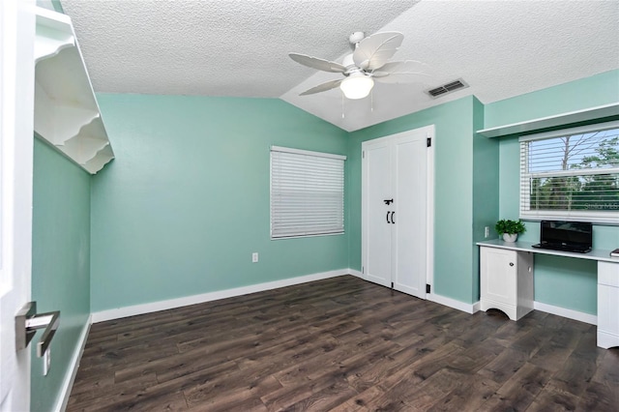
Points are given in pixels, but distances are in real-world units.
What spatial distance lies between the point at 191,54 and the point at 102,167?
1531 mm

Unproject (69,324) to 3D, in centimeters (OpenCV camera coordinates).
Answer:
(-166, 82, 190)

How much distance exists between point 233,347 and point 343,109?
3.30 m

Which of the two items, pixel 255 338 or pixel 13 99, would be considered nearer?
pixel 13 99

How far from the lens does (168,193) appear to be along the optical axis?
321 centimetres

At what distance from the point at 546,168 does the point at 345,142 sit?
2699 millimetres

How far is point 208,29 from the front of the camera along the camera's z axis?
2.00 m

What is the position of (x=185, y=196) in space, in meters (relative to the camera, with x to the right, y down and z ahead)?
(-1.49, -0.11, 3.30)

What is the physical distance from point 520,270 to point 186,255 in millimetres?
3793

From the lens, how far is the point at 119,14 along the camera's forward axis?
1.75m

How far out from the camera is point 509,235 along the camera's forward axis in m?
3.22

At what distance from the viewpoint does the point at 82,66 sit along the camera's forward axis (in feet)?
3.67

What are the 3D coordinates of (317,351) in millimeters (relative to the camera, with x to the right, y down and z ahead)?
(69, 1221, 2314)

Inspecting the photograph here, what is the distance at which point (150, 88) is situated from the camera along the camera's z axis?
9.54ft

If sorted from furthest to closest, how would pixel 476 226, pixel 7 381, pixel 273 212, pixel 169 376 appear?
pixel 273 212, pixel 476 226, pixel 169 376, pixel 7 381

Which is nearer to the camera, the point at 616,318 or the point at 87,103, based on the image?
the point at 87,103

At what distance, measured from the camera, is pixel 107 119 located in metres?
2.88

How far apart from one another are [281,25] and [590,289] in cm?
388

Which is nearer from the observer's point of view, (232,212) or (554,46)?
(554,46)

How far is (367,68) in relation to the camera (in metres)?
2.00

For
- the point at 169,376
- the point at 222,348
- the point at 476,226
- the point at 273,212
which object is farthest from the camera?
the point at 273,212

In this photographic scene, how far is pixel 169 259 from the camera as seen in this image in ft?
10.6

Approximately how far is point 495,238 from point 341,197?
2.25m
